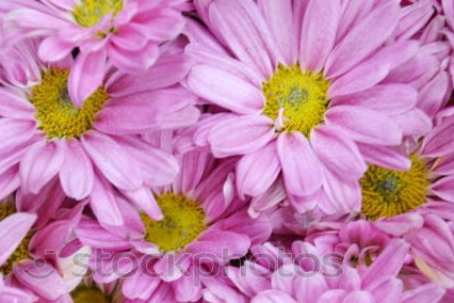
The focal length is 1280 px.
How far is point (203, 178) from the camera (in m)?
0.28
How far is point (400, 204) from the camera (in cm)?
28.2
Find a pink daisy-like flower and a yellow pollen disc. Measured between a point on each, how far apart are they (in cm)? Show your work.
Pink daisy-like flower: at (30, 253), depth ≈ 27.4 cm
Yellow pollen disc: at (63, 107), depth ≈ 27.2 cm
Gap in the image plane ≈ 3.2 cm
Depth gap = 27.4 - 27.2 = 0.2 cm
Distance = sqrt(gap in the image plane^2 + depth gap^2) = sqrt(3.2^2 + 0.2^2) = 3.2 cm
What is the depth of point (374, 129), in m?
0.27
